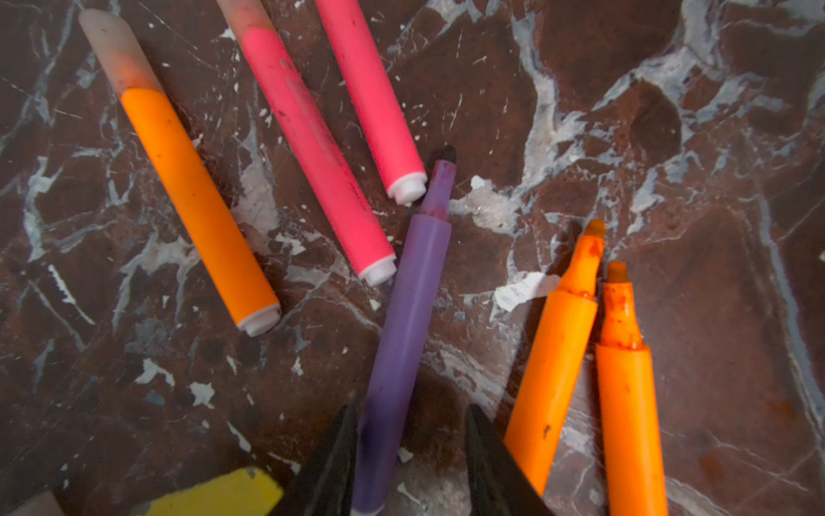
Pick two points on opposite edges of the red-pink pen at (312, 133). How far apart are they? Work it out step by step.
Actual span ≈ 1.5 cm
Edge pixels: (290, 145), (327, 126)
Span in pixels = sqrt((327 - 290)^2 + (145 - 126)^2) = 42 px
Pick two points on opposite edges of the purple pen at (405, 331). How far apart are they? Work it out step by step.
Actual span ≈ 1.5 cm
Edge pixels: (383, 326), (425, 336)
Span in pixels = sqrt((425 - 383)^2 + (336 - 326)^2) = 43 px
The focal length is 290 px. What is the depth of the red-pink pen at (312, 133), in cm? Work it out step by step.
Depth = focal length * actual span / span in pixels = 290 * 1.5 / 42 = 10.4 cm
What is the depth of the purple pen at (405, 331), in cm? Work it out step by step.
Depth = focal length * actual span / span in pixels = 290 * 1.5 / 43 = 10.1 cm
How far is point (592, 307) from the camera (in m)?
0.093
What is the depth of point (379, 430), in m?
0.096
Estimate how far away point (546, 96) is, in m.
0.111
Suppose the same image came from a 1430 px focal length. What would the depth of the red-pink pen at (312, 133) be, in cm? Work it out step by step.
Depth = focal length * actual span / span in pixels = 1430 * 1.5 / 42 = 51.1 cm
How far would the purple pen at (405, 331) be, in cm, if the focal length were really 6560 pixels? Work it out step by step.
Depth = focal length * actual span / span in pixels = 6560 * 1.5 / 43 = 228.8 cm
